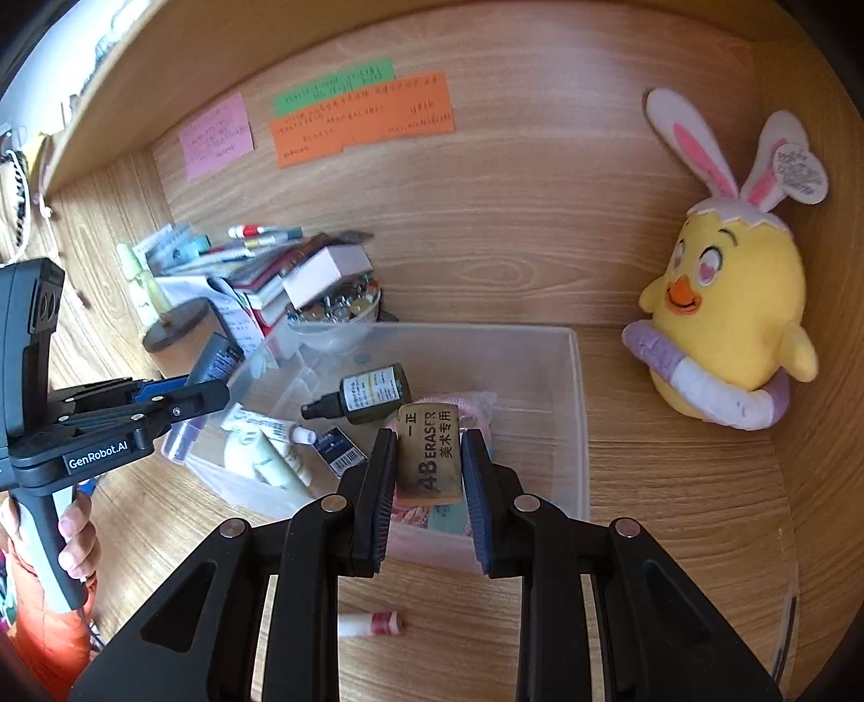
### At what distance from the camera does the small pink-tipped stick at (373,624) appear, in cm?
The small pink-tipped stick at (373,624) sits about 14.4 cm away.

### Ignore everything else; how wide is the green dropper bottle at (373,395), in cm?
I'd say 3.9 cm.

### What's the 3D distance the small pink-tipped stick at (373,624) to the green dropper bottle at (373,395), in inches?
6.5 in

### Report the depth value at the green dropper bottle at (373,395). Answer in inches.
The depth is 10.0 in.

